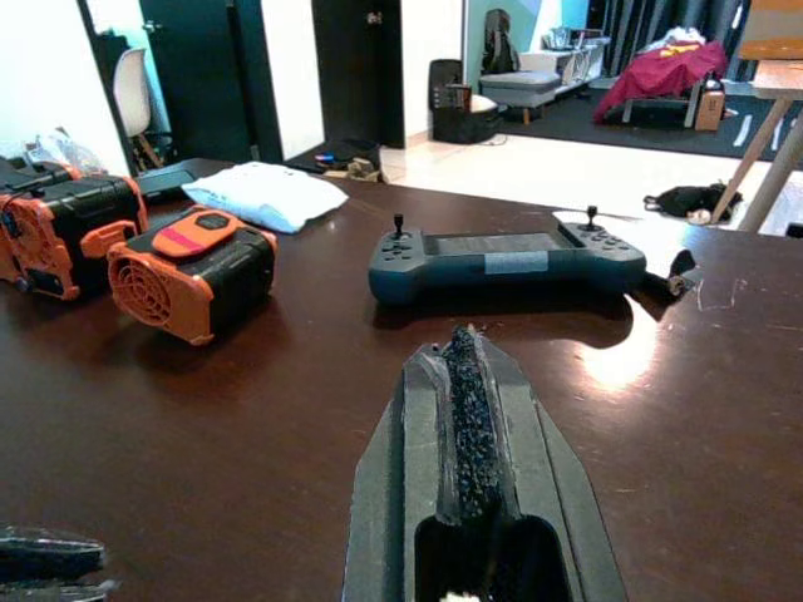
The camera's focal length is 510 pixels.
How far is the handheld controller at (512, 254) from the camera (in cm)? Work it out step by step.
Physical size ≈ 20.3 cm
Edges: (372, 260), (638, 250)
Size in the image = √((638 - 372)² + (260 - 250)²) = 266 px
Depth = focal length · physical size / size in the image = 510 · 20.3 / 266 = 38.9 cm
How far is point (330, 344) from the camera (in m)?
0.370
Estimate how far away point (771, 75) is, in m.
1.360
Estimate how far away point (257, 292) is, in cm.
40.2
